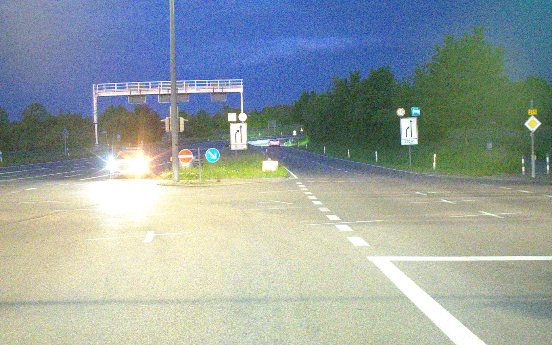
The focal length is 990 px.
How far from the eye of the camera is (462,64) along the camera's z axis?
7006 centimetres

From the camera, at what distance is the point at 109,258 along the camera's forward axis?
1392cm

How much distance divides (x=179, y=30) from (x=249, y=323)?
35875 mm

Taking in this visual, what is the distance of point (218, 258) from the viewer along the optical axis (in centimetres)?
1405

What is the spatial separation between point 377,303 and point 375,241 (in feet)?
21.8

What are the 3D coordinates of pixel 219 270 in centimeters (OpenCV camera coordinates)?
(-69, 128, 1247)

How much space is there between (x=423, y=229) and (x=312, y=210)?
595 cm

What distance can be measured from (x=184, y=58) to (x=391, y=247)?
29602 millimetres

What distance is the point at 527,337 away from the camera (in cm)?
806

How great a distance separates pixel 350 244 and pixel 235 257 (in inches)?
103

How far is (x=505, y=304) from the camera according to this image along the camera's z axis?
32.2 feet

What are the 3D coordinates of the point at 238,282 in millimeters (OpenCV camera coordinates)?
(-410, 1301, 11364)

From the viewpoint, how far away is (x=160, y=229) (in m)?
19.1

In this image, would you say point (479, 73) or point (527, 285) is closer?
point (527, 285)

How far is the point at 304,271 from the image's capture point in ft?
40.3

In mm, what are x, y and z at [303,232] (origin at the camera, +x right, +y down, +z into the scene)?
(545, 1183, 18499)

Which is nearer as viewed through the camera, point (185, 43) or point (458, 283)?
point (458, 283)

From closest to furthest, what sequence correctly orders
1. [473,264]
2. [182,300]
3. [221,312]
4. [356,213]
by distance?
[221,312]
[182,300]
[473,264]
[356,213]

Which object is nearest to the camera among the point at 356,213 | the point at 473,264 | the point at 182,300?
the point at 182,300

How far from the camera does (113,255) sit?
47.5 ft

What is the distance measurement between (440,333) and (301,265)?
4.95 metres

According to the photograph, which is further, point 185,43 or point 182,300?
point 185,43

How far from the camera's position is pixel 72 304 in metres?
9.75
